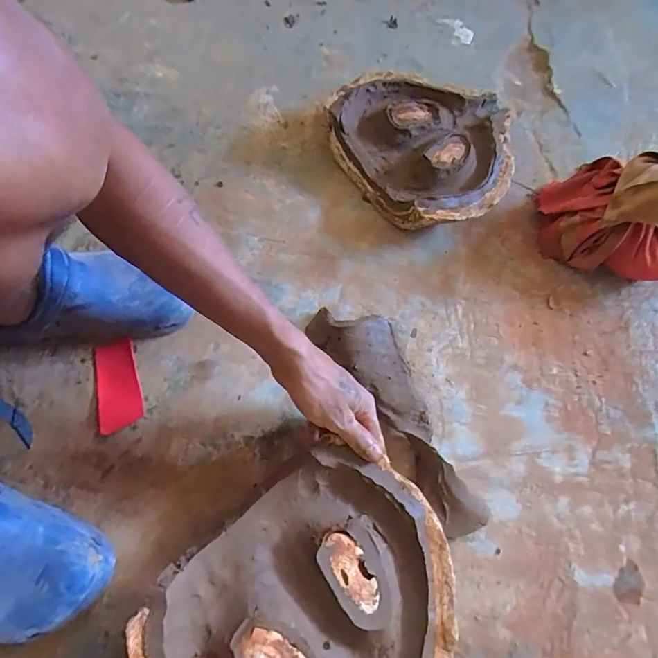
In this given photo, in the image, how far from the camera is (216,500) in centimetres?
45.9

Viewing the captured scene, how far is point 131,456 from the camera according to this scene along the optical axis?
0.466 metres

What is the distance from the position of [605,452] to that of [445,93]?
0.537 metres

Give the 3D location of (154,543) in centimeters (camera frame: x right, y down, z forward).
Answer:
(-17.8, 21.9, 43.9)

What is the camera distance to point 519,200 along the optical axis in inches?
25.40

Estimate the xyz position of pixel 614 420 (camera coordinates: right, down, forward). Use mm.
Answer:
(342, 109, 513)

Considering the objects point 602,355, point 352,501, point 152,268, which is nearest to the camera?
point 152,268

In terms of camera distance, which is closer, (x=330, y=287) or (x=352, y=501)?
(x=352, y=501)

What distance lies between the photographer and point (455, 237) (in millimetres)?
606

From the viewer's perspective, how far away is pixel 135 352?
0.508 metres

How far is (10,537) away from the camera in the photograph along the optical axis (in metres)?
0.371

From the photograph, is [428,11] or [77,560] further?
[428,11]

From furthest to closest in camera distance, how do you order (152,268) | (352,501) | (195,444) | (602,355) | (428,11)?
(428,11) → (602,355) → (195,444) → (352,501) → (152,268)

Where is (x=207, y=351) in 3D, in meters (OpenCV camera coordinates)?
(-0.147, 0.027, 0.517)

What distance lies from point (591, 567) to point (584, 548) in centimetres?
1.8

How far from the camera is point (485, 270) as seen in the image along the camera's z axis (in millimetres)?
593

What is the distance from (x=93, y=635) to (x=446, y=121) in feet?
2.430

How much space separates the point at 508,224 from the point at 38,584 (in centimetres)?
67.7

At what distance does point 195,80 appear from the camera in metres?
0.714

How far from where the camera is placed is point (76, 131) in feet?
0.527

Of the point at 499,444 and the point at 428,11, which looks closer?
the point at 499,444

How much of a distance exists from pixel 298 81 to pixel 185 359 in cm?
50.6

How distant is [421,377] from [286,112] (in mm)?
476
